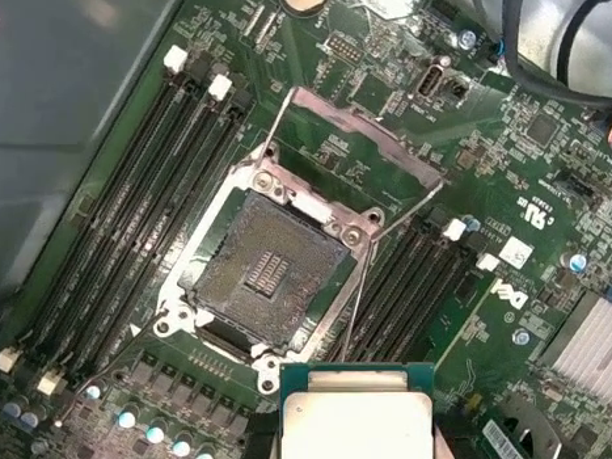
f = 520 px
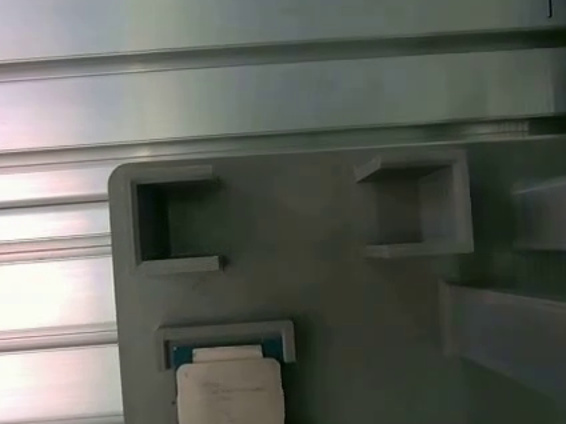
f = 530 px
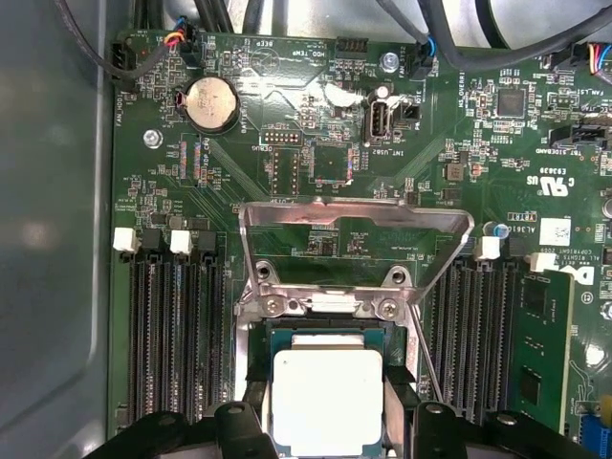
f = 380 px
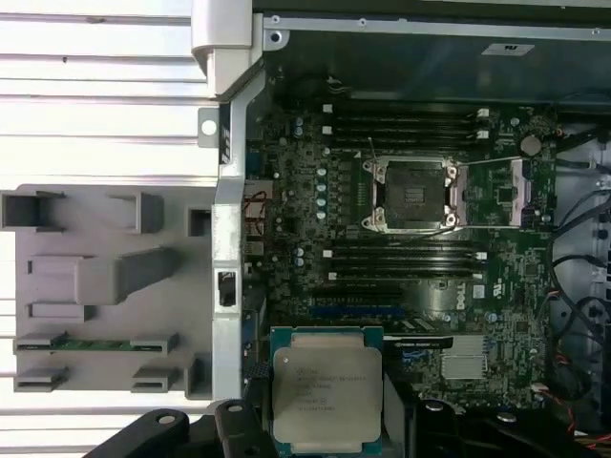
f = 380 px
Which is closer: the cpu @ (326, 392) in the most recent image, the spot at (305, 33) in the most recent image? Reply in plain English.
The nearer one is the cpu @ (326, 392) in the most recent image.
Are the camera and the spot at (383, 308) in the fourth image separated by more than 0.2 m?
Yes.
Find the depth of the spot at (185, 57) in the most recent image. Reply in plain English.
Somewhere near 0.377 m.
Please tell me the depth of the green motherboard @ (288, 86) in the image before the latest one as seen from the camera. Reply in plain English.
It's 0.156 m away.
